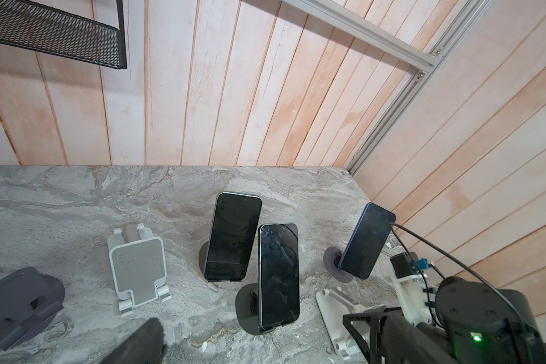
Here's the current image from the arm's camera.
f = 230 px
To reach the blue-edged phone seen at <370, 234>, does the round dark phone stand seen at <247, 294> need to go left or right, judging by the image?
right
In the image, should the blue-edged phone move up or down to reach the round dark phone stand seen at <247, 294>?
down
